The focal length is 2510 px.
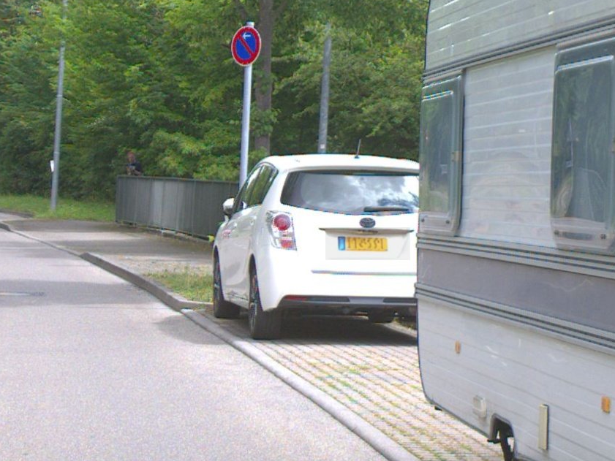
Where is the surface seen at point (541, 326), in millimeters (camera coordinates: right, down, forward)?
(900, 370, 9725)

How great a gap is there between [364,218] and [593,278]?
41.1 feet

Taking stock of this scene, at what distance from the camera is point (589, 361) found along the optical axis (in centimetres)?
882

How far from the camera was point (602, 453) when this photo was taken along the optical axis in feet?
28.0

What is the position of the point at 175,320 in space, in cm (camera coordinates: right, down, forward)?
(-129, 88, 2446)

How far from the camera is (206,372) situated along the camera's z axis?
1886 cm

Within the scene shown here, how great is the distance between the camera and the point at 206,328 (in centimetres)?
2349

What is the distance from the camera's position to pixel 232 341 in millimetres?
22063

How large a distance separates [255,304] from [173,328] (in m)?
1.23

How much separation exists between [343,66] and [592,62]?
1075 inches

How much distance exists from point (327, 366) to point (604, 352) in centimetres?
1071

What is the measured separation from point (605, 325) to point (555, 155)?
1162 mm

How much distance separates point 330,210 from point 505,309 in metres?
11.1

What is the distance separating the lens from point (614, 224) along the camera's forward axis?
8721 mm

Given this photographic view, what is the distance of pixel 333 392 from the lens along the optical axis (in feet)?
55.7

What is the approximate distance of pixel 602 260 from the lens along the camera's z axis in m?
8.68

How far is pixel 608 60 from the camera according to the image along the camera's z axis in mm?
8759

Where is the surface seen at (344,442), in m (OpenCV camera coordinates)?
(0.21, 1.19, 14.22)
